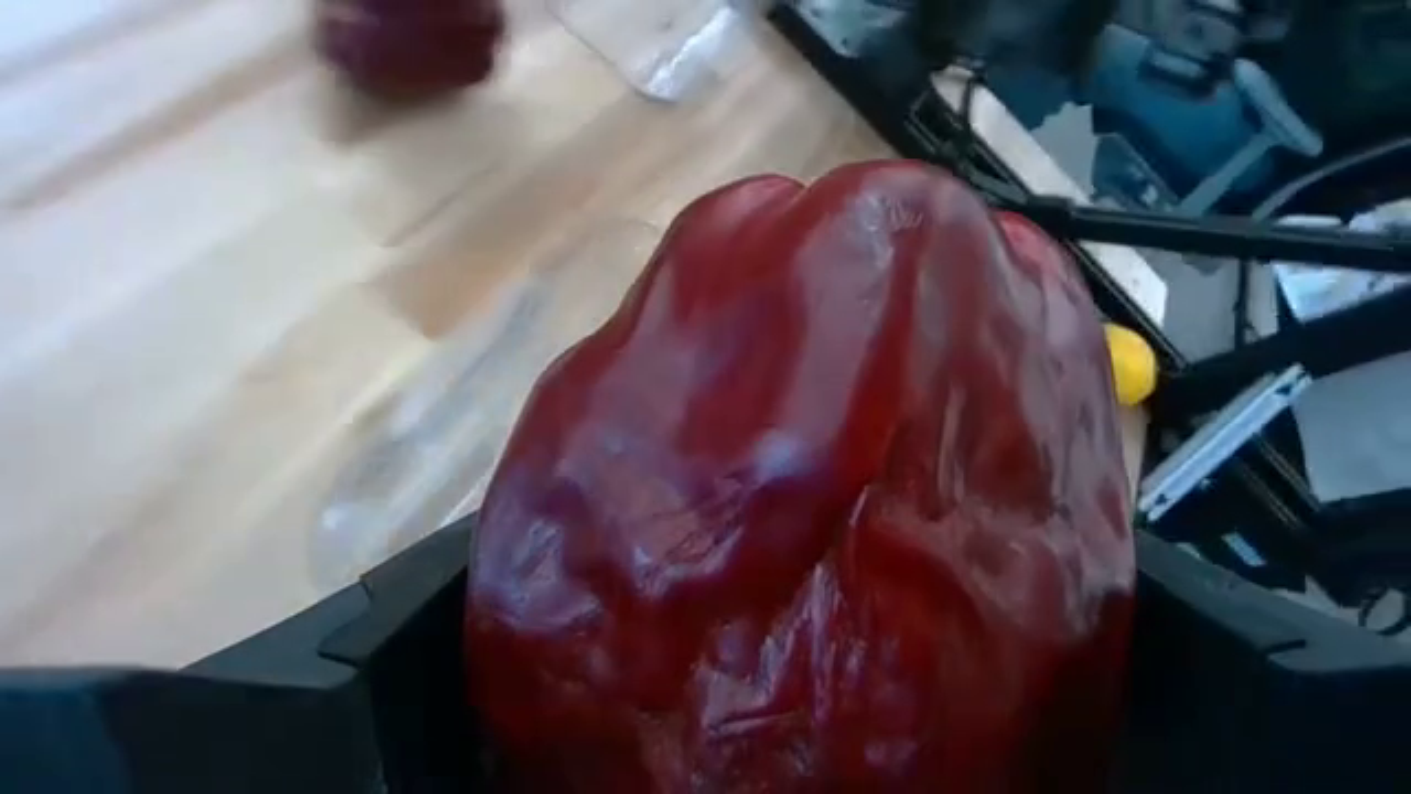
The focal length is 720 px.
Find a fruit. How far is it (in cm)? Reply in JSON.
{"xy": [819, 486], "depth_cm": 6.5}
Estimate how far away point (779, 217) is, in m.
0.081
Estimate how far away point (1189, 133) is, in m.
1.623
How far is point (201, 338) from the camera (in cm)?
27.6
